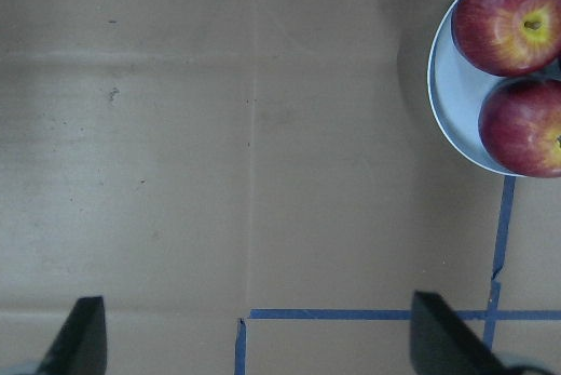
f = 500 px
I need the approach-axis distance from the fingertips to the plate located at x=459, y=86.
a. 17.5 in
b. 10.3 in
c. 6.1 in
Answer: b
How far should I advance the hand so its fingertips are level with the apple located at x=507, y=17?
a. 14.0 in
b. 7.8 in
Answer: b
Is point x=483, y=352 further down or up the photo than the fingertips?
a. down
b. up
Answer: a
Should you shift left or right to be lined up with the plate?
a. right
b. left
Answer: a
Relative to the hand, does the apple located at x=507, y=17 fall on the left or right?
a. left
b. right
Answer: b
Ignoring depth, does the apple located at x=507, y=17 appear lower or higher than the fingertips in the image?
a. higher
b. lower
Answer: a
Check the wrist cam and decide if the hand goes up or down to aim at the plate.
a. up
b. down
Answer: a
